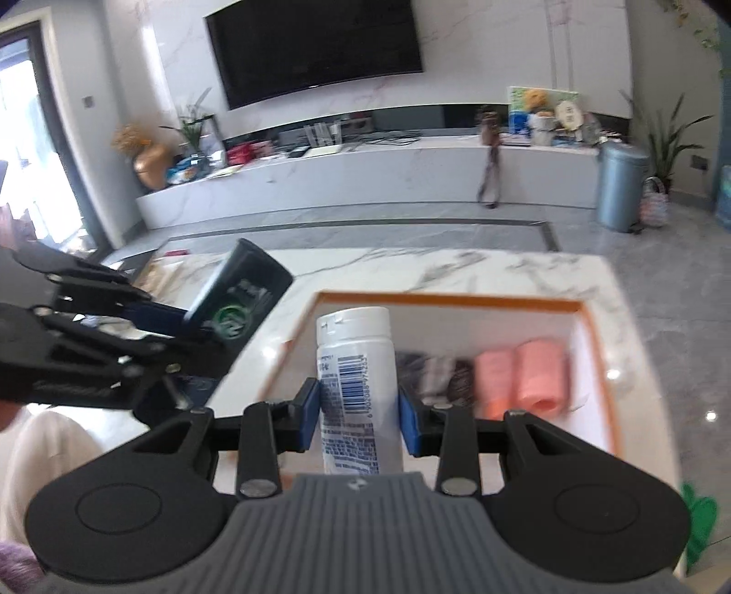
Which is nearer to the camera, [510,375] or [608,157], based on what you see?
[510,375]

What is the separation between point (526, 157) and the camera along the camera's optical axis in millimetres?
1436

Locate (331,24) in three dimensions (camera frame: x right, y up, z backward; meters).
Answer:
(-0.147, 1.485, -1.331)

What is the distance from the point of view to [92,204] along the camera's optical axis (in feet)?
6.946

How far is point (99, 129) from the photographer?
6.174 ft

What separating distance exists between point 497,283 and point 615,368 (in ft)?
0.776

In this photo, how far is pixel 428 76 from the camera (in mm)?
1507

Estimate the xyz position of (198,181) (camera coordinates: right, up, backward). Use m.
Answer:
(-1.096, 0.867, -2.043)

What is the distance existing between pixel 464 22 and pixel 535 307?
5.763 ft

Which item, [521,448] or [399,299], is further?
[399,299]

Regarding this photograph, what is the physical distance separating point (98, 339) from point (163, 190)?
2639mm

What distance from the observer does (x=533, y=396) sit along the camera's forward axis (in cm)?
30.2

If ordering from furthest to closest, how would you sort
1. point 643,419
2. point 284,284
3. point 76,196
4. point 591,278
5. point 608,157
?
point 76,196 > point 608,157 > point 591,278 > point 643,419 > point 284,284

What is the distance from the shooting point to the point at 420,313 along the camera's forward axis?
0.366m

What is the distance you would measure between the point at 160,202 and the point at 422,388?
8.687 ft

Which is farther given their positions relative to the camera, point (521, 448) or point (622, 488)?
point (521, 448)

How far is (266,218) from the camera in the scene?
201.0cm

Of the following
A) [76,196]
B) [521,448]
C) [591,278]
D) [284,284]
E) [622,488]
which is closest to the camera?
[622,488]

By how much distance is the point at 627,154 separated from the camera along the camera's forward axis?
1.056m

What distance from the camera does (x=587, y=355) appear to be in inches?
10.77

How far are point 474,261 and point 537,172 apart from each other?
127.7 cm

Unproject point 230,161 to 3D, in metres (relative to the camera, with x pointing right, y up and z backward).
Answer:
(-0.894, 1.015, -2.092)

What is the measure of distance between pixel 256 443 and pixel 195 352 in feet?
0.301
